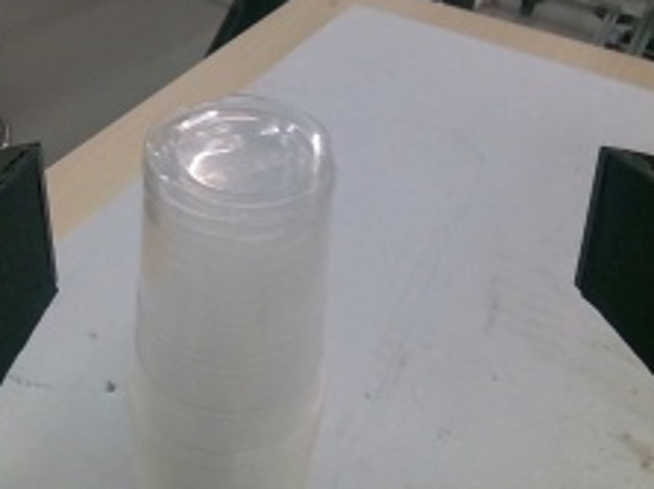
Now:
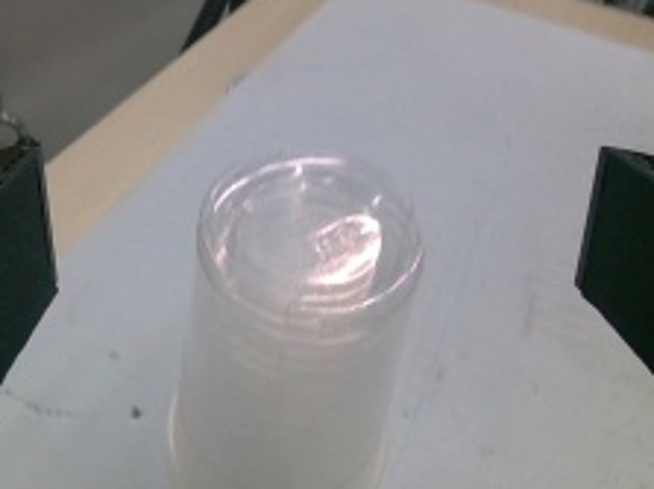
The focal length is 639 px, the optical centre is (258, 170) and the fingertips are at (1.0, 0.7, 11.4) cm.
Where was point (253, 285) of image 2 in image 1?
[185, 192]
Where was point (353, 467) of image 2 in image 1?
[286, 388]
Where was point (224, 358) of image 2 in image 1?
[164, 266]
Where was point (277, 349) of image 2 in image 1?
[210, 249]
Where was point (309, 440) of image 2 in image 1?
[240, 349]
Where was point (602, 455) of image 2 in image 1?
[556, 438]
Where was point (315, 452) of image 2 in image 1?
[247, 363]
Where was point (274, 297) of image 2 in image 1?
[201, 200]
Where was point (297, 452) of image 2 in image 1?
[231, 362]
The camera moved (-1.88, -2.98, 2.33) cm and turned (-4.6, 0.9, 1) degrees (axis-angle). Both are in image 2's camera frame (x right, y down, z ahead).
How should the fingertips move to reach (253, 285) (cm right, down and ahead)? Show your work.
In image 1: (185, 192)
Lens distortion: small
With the camera's turn undone = (185, 192) rotated by (4.6, -0.9, -1) degrees = (175, 142)
Disparity in y = 142 − 285 = -143 px
Pixels from centre = 142 − 170 = -28 px
Depth = (focal length × move down − pixels from centre × move ahead) / disparity = (639 × (-2.98) − (-28) × 2.33) / (-143) = (-1904.22 − (-65.24)) / (-143) = -1838.98 / (-143) = 12.9 cm
Right of the camera = (x − centre x) × depth / focal length = (253 − 258) × 12.9 / 639 = -0.1 cm
Down from the camera = (y − centre y) × depth / focal length = (285 − 170) × 12.9 / 639 = 2.3 cm
From the fingertips = (right, down, depth) − fingertips = (-0.1, 2.3, 12.9) − (1.0, 0.7, 11.4) = (-1.1, 1.6, 1.5) cm
Between the fingers? no
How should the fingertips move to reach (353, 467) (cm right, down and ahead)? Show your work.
In image 1: (286, 388)
Lens distortion: small
With the camera's turn undone = (286, 388) rotated by (4.6, -0.9, -1) degrees = (279, 332)
Disparity in y = 332 − 467 = -135 px
Pixels from centre = 332 − 170 = 162 px
Depth = (focal length × move down − pixels from centre × move ahead) / disparity = (639 × (-2.98) − 162 × 2.33) / (-135) = (-1904.22 − 377.46) / (-135) = -2281.68 / (-135) = 16.9 cm
Right of the camera = (x − centre x) × depth / focal length = (353 − 258) × 16.9 / 639 = 2.5 cm
Down from the camera = (y − centre y) × depth / focal length = (467 − 170) × 16.9 / 639 = 7.9 cm
From the fingertips = (right, down, depth) − fingertips = (2.5, 7.9, 16.9) − (1.0, 0.7, 11.4) = (1.5, 7.2, 5.5) cm
Between the fingers? no
